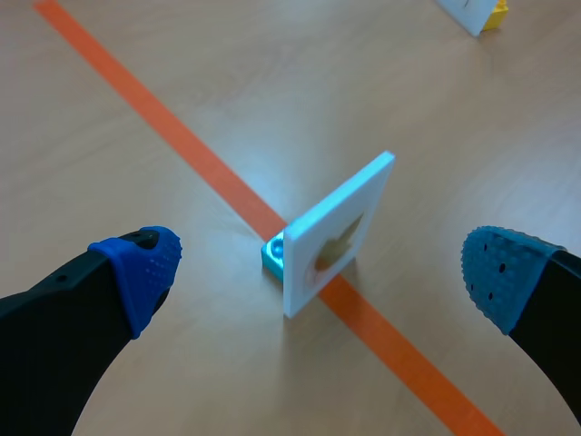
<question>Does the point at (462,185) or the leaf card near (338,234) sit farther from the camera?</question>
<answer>point at (462,185)</answer>
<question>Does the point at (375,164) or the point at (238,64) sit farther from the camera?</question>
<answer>point at (238,64)</answer>
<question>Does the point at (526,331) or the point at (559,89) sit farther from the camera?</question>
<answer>point at (559,89)</answer>
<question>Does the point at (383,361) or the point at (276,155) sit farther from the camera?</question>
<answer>point at (276,155)</answer>
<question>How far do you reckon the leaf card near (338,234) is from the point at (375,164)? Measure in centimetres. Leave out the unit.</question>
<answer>3.7</answer>
